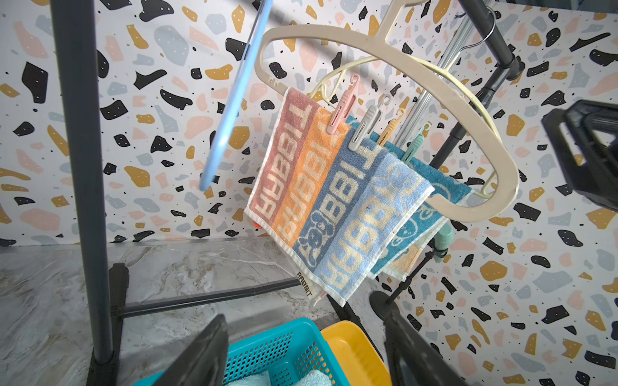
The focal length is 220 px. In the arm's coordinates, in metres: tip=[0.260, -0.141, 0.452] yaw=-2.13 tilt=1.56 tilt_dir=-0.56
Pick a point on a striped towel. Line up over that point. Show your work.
Striped towel: at (333, 200)
Where the gripper would land: below the picture
Error right in the picture ≈ 0.062 m
Error up in the picture ≈ 0.224 m
Picture right, in the arm's axes = (cos(yaw), sin(yaw)) = (cos(-2.13), sin(-2.13)) = (-0.531, -0.848)
Picture up, in the arm's axes = (-sin(yaw), cos(yaw)) = (0.848, -0.531)
Move = error right × picture right + error up × picture up = 0.062 × (-0.531, -0.848) + 0.224 × (0.848, -0.531) = (0.157, -0.172) m
Goal = tip + move = (0.260, -0.141) + (0.157, -0.172) = (0.417, -0.313) m
Length of the move = √(0.157² + (-0.172)²) = 0.233 m
Lined up already (within 0.02 m)? 0.233 ≥ 0.02, so no
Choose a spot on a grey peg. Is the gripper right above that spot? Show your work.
Grey peg: at (366, 129)
Where the gripper would land: below the picture
Error right in the picture ≈ 0.057 m
Error up in the picture ≈ 0.221 m
Picture right, in the arm's axes = (cos(yaw), sin(yaw)) = (cos(-2.13), sin(-2.13)) = (-0.531, -0.848)
Picture up, in the arm's axes = (-sin(yaw), cos(yaw)) = (0.848, -0.531)
Move = error right × picture right + error up × picture up = 0.057 × (-0.531, -0.848) + 0.221 × (0.848, -0.531) = (0.157, -0.166) m
Goal = tip + move = (0.260, -0.141) + (0.157, -0.166) = (0.417, -0.307) m
Length of the move = √(0.157² + (-0.166)²) = 0.228 m
Lined up (within 0.02 m)? 0.228 ≥ 0.02, so no
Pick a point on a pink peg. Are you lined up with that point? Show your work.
Pink peg: at (343, 106)
Where the gripper would land: below the picture
Error right in the picture ≈ 0.025 m
Error up in the picture ≈ 0.247 m
Picture right, in the arm's axes = (cos(yaw), sin(yaw)) = (cos(-2.13), sin(-2.13)) = (-0.531, -0.848)
Picture up, in the arm's axes = (-sin(yaw), cos(yaw)) = (0.848, -0.531)
Move = error right × picture right + error up × picture up = 0.025 × (-0.531, -0.848) + 0.247 × (0.848, -0.531) = (0.196, -0.152) m
Goal = tip + move = (0.260, -0.141) + (0.196, -0.152) = (0.456, -0.293) m
Length of the move = √(0.196² + (-0.152)²) = 0.248 m
Lined up (within 0.02 m)? 0.248 ≥ 0.02, so no
